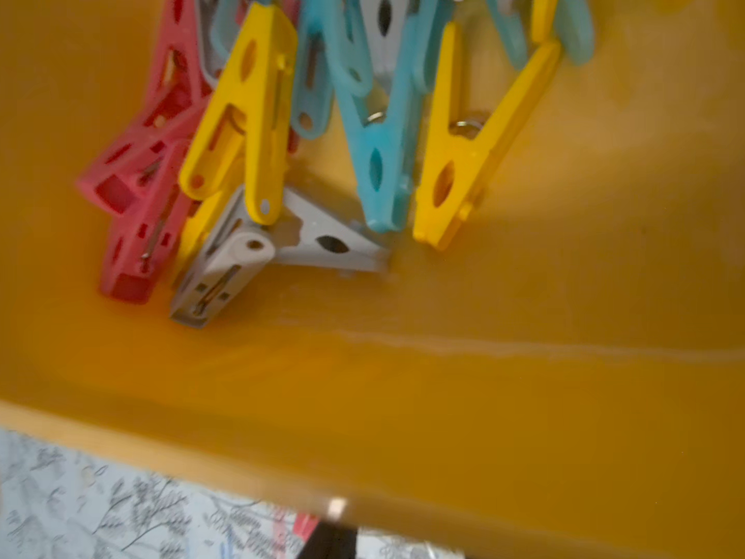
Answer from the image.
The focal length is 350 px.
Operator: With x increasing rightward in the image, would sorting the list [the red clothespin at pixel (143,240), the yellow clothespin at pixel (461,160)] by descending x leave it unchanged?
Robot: no
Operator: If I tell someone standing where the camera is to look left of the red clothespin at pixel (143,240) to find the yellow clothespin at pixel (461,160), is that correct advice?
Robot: no
